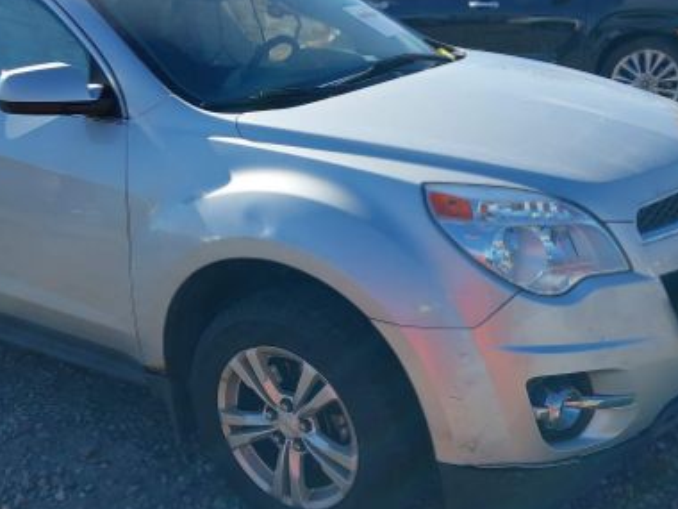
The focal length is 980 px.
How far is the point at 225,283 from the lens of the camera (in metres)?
3.05

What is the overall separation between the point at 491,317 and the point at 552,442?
41 cm

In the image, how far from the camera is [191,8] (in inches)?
141

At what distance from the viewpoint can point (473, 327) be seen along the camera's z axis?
2.54 metres

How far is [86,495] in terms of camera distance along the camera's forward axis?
3.42 metres

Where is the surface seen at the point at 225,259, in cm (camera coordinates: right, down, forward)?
(-34, 2, 289)

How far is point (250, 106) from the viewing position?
3.16m

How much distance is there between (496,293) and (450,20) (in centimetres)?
667

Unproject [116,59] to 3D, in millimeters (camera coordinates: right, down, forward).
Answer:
(-747, -655, 3245)

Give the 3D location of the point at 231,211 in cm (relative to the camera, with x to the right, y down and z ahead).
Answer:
(-32, -13, 285)

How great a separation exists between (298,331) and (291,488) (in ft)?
1.89

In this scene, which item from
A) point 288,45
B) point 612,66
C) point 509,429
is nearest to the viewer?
point 509,429

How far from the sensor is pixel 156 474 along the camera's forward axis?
3515 mm

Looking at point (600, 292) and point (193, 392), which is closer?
point (600, 292)

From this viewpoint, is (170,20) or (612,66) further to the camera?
(612,66)

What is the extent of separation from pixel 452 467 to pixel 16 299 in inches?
72.0

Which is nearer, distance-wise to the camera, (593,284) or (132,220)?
(593,284)

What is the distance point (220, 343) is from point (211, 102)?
0.79 meters

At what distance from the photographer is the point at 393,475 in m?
2.81

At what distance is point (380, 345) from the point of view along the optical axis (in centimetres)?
274

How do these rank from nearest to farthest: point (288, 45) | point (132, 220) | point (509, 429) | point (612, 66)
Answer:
point (509, 429) < point (132, 220) < point (288, 45) < point (612, 66)

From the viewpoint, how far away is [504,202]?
2660mm

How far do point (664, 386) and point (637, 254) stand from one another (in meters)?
0.38
